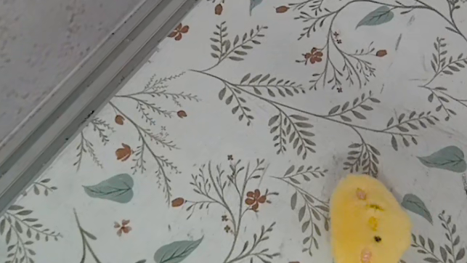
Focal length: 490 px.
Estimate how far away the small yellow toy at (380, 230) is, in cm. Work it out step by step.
True size ≈ 4.7 cm
Edge pixels: (330, 232), (410, 230)
Size in the image = √((410 − 330)² + (232 − 230)²) = 80 px
Depth = focal length × true size / size in the image = 490 × 4.7 / 80 = 28.8 cm
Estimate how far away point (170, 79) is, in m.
0.358
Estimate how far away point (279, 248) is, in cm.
30.5
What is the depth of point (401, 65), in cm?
36.3
